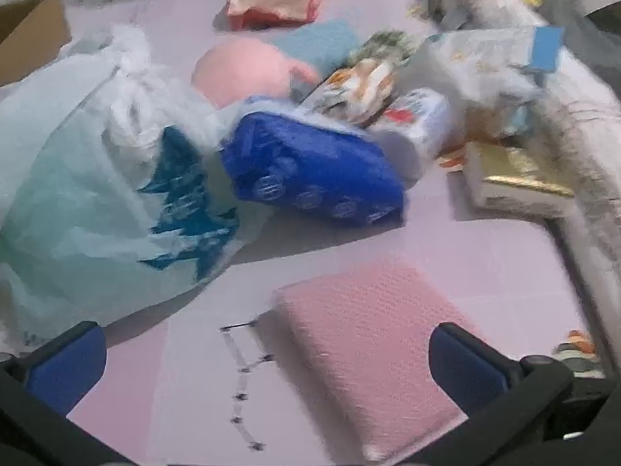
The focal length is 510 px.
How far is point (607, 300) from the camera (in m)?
0.27
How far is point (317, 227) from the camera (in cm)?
35.8
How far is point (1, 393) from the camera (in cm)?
7.3
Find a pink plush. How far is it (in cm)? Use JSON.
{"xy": [250, 74], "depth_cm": 40.6}
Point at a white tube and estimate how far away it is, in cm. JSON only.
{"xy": [415, 122], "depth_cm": 36.2}
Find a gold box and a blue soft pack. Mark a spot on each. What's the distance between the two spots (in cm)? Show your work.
Gold box: at (516, 185), depth ≈ 33.0 cm
Blue soft pack: at (314, 176), depth ≈ 30.6 cm
Offset in the image plane ≈ 14.8 cm
Depth offset = 33.0 − 30.6 = 2.4 cm
Distance = √(offset in the image plane² + depth offset²) = √(14.8² + 2.4²) = 15.0 cm
